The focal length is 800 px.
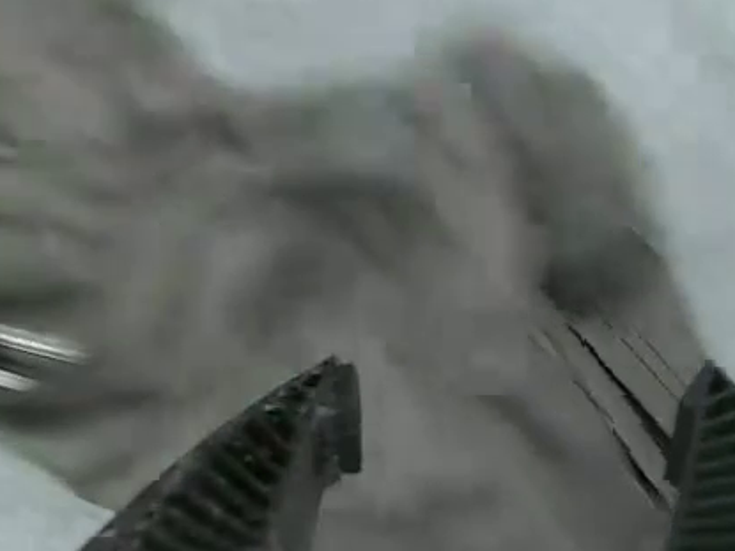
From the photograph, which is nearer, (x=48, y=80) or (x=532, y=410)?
(x=48, y=80)

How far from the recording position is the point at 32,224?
0.833ft

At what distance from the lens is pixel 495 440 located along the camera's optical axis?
29.5 centimetres

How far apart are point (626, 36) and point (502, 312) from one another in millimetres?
112

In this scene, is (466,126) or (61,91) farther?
(466,126)

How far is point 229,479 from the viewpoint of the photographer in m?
0.105

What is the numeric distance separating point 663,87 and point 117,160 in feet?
0.652

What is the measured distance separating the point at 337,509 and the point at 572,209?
138 mm

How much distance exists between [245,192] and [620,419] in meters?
0.165

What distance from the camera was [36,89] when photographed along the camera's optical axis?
25.2 cm

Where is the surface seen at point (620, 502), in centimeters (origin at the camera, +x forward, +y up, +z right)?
(30.9, -8.8, 9.8)

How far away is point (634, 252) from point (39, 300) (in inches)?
8.30

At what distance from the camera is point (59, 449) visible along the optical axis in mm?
260

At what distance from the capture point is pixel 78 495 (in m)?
0.262

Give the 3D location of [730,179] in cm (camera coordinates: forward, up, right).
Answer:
(31.3, 3.7, 14.1)

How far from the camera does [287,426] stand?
0.117 metres

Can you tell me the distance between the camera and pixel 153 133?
0.261 m

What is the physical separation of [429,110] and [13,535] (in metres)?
0.197

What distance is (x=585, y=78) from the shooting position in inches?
11.62

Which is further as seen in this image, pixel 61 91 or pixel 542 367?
pixel 542 367

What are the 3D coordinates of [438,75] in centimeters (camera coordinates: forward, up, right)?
(28.1, 7.0, 2.5)
